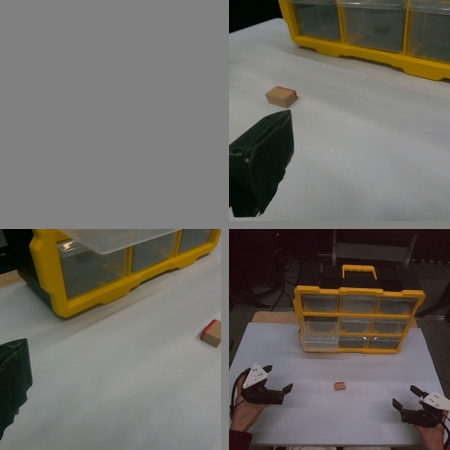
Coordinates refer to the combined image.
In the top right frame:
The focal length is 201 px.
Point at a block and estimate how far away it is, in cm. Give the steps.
Pixel: (282, 96)
Opposite edges: (266, 92), (296, 100)
Span in the image = sqrt((296 - 266)^2 + (100 - 92)^2) = 31 px
Real span ≈ 4.2 cm
Depth = focal length * real span / span in the image = 201 * 4.2 / 31 = 27.2 cm
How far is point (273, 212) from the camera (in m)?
0.16
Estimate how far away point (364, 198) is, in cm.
16.4
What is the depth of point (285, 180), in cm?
18.3
